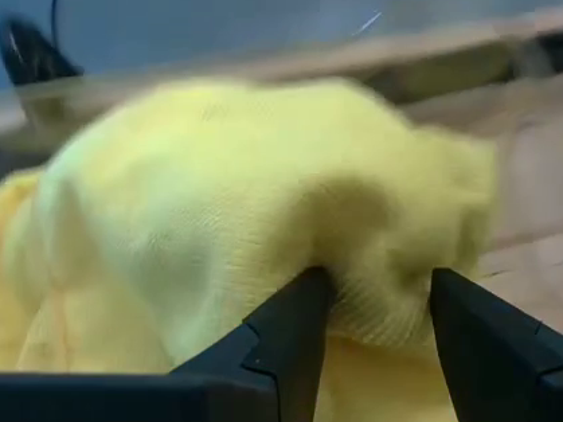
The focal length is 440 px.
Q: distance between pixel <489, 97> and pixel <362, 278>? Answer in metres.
0.193 metres
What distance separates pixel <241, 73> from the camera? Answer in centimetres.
24.6 centimetres
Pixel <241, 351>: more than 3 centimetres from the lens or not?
Yes
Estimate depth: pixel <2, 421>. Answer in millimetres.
38 millimetres
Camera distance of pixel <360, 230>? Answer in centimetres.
10.8 centimetres
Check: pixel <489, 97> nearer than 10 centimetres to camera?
No
